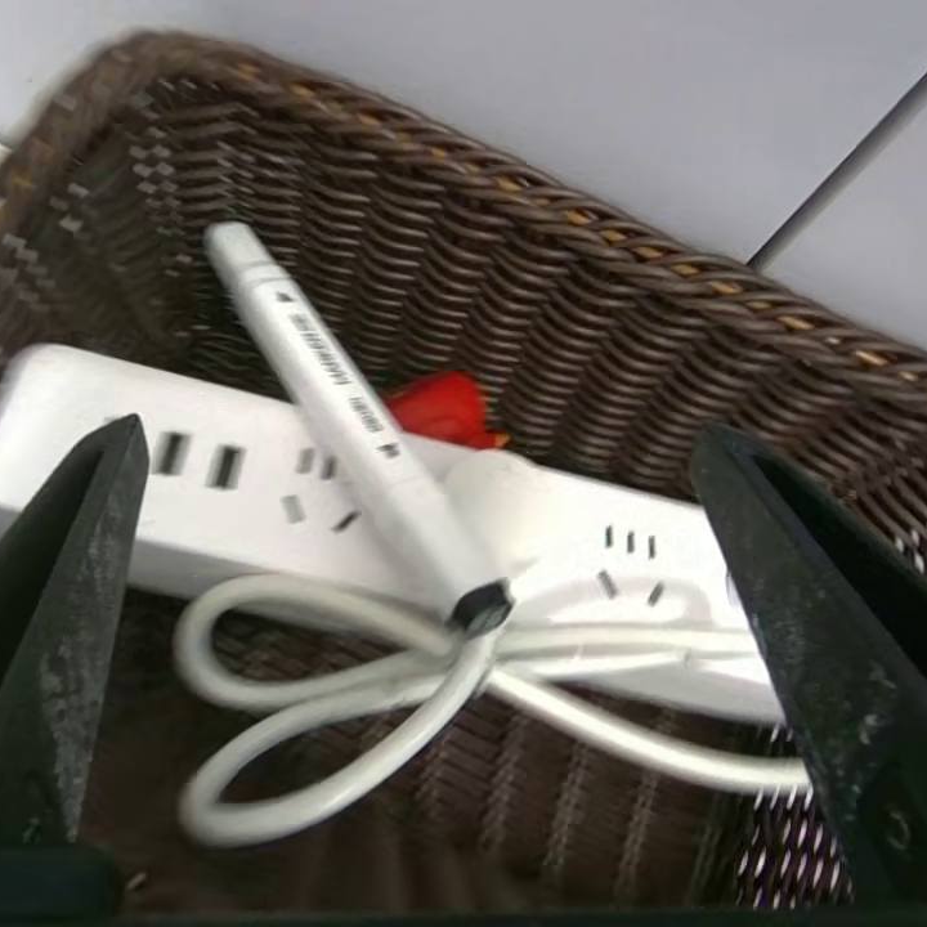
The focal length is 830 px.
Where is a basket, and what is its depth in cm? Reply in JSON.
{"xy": [473, 272], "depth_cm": 24.4}
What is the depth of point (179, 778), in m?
0.217
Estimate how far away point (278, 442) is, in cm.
21.5
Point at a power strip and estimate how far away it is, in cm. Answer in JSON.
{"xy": [604, 549], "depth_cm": 22.2}
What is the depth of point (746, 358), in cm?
22.8
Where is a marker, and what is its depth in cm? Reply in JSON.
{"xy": [433, 545], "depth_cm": 20.0}
